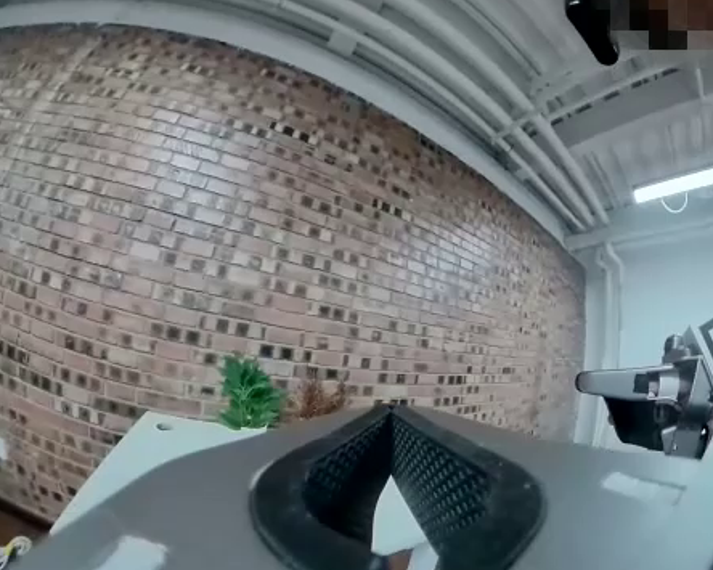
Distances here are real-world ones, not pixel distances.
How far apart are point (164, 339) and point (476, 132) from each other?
7.336 feet

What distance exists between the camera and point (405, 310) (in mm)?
1106

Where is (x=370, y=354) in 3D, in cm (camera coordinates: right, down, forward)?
(5.5, 29.5, 100.5)

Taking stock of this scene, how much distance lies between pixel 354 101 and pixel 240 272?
1.03 meters

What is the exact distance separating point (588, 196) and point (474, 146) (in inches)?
45.52

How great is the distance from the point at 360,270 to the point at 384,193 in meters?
0.41

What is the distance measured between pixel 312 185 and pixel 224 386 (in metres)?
0.81

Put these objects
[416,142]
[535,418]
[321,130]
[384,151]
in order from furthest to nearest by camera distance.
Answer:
[535,418] → [416,142] → [384,151] → [321,130]

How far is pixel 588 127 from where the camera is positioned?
1.06 metres

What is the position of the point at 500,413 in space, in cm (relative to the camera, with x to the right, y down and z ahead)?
(96.1, 88.0, 134.9)

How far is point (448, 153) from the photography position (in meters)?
1.38

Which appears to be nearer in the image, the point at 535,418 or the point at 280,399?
the point at 280,399

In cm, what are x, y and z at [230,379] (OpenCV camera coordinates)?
(-36.1, 26.4, 63.0)

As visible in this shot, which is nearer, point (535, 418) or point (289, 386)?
point (289, 386)

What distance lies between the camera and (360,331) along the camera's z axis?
100.0 cm

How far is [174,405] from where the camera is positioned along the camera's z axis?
0.68 m

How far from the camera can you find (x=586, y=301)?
92.95 inches

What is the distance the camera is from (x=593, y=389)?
17.0 cm

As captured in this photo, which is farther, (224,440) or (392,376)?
(392,376)

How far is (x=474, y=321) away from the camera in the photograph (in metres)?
1.30

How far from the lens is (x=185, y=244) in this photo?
761 mm

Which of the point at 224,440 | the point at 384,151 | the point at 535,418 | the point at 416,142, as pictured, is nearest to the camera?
the point at 224,440

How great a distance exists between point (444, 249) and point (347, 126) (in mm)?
811
